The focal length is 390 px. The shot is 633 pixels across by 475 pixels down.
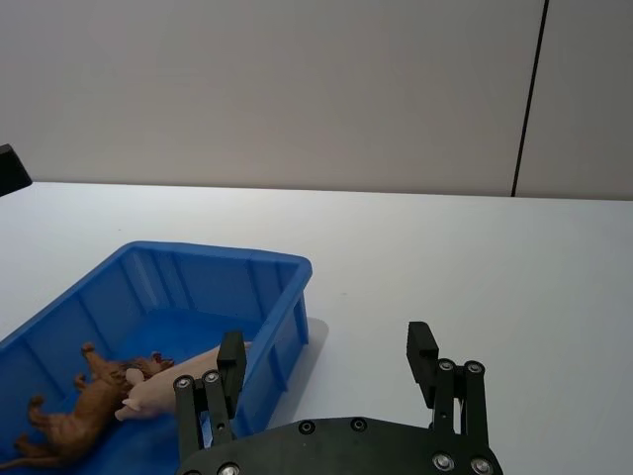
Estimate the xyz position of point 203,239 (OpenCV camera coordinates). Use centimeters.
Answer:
(-13.8, 0.3, 47.9)

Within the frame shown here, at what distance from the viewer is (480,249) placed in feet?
1.320

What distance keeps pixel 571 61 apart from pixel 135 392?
1.621ft

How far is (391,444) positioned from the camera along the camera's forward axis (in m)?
0.105

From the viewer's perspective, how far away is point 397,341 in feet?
1.034

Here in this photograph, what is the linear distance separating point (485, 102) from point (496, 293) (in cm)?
22.9

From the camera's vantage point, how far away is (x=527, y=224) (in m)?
0.431

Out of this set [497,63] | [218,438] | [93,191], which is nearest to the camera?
[218,438]

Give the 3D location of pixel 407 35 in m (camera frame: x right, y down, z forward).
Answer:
(0.103, -0.225, 0.430)

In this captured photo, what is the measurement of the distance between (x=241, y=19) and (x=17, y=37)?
0.357 meters

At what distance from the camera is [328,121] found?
0.508 m

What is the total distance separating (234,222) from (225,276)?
19.2 centimetres

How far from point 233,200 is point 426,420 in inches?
15.59

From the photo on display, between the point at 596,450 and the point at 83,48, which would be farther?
the point at 83,48

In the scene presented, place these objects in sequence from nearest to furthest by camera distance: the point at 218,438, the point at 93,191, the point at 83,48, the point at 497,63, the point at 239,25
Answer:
1. the point at 218,438
2. the point at 497,63
3. the point at 239,25
4. the point at 83,48
5. the point at 93,191

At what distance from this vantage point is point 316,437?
4.24 inches

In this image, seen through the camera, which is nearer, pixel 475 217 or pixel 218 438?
pixel 218 438

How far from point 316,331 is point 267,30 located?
362 mm

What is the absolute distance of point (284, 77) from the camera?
493 mm

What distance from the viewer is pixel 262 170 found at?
574 mm

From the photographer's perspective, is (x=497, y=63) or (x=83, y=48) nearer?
(x=497, y=63)

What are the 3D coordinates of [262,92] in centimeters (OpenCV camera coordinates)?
(-6.9, -19.1, 51.0)

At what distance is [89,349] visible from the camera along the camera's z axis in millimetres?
281
